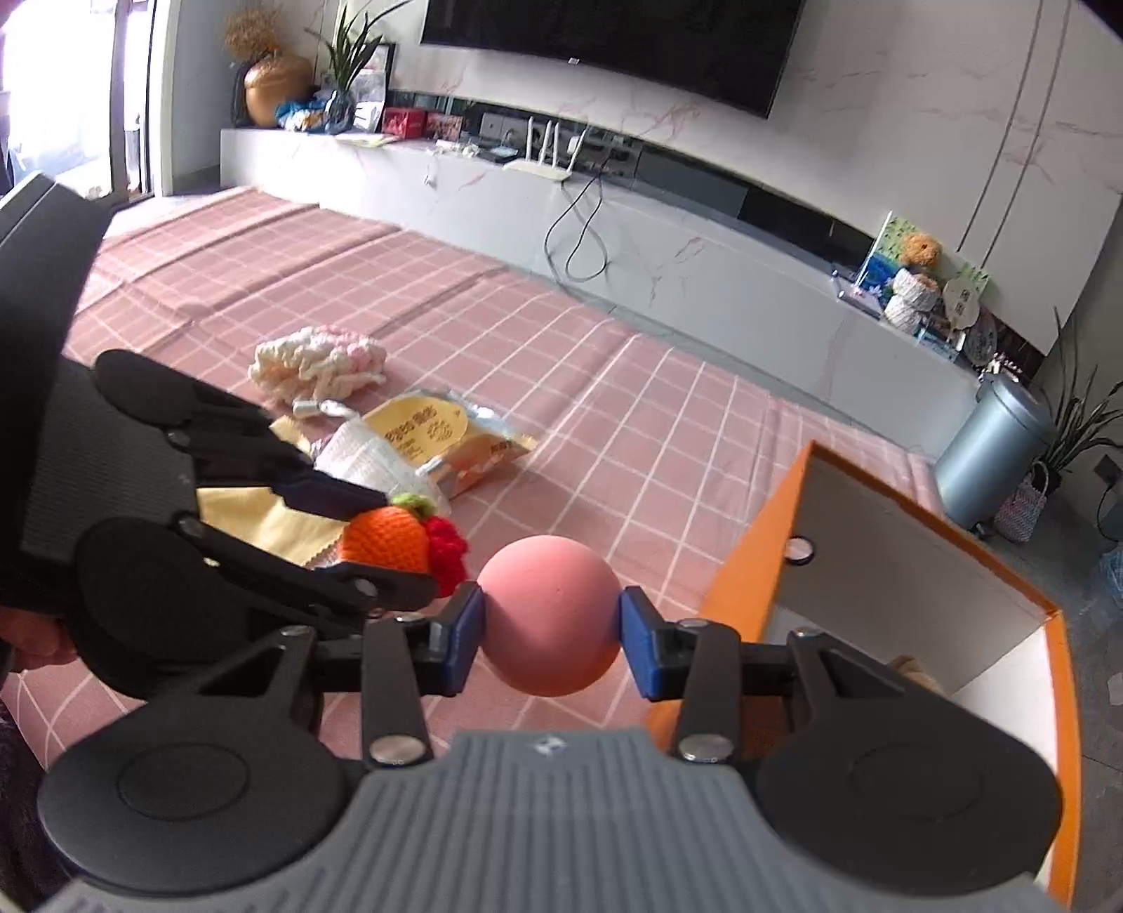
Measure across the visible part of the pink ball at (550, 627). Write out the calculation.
Real span ~ 4.8 cm
Endpoints: (550, 535), (550, 697)
Apparent span = 697 - 535 = 162 px
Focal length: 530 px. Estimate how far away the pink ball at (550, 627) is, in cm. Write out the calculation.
Depth = focal length * real span / apparent span = 530 * 4.8 / 162 = 15.7 cm
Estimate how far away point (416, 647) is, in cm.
10.8
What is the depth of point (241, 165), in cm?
169.9
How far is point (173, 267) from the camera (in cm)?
45.9
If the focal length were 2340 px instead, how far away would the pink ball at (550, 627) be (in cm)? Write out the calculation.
Depth = focal length * real span / apparent span = 2340 * 4.8 / 162 = 69.3 cm
